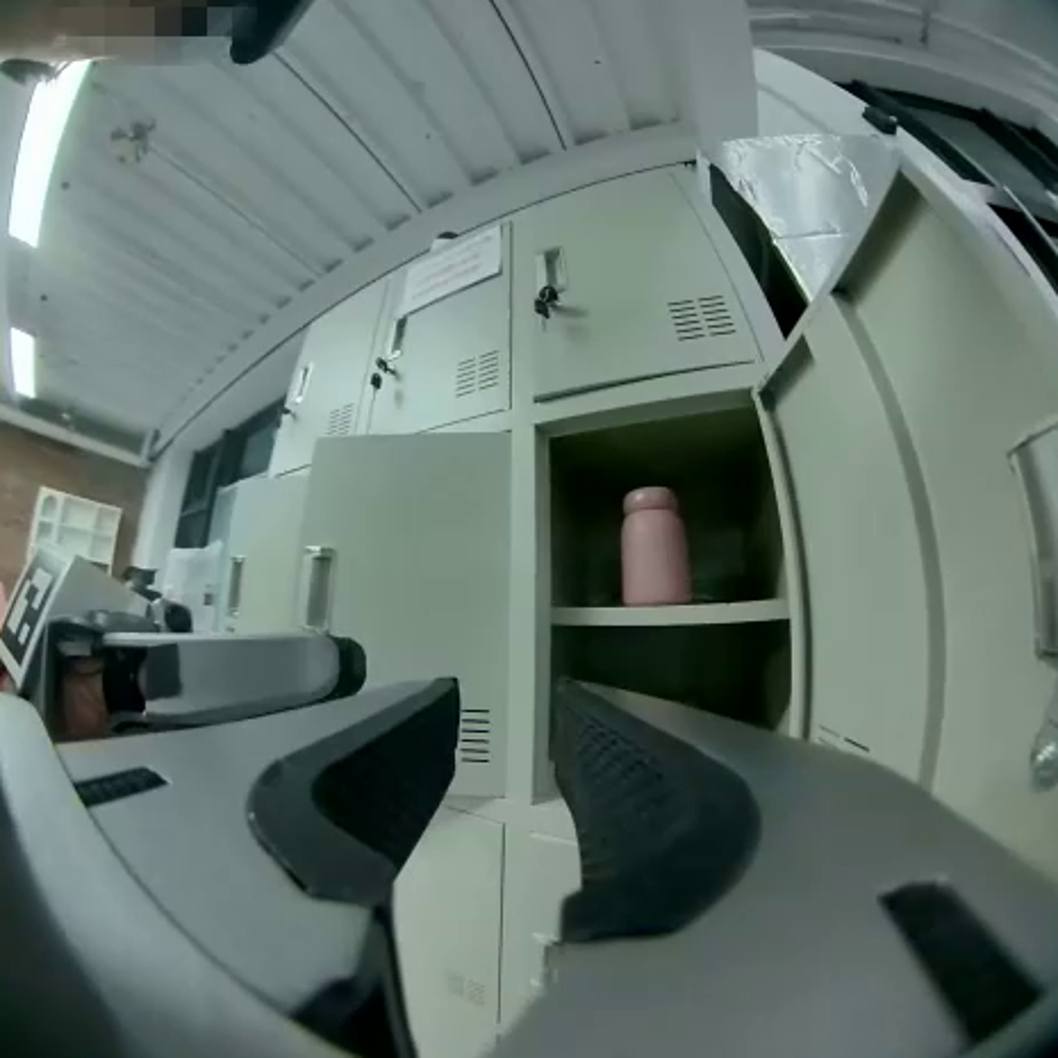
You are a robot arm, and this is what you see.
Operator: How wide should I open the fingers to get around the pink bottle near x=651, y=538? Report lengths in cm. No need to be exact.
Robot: Around 7 cm.
